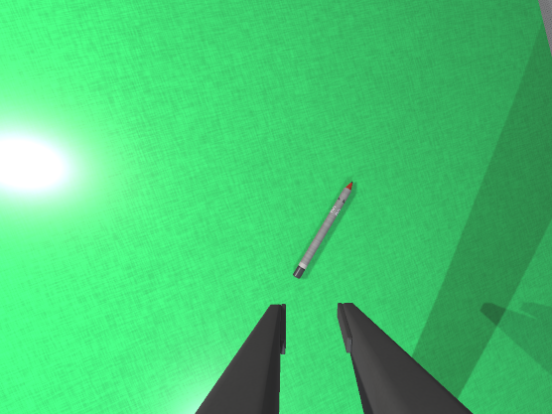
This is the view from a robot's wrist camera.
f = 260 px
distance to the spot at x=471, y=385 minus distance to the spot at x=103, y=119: 58 millimetres
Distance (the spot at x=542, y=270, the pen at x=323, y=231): 329 millimetres
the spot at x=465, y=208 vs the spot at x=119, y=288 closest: The spot at x=119, y=288
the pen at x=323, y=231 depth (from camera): 293 millimetres
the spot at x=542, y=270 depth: 344 millimetres
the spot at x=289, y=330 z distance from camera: 298 millimetres
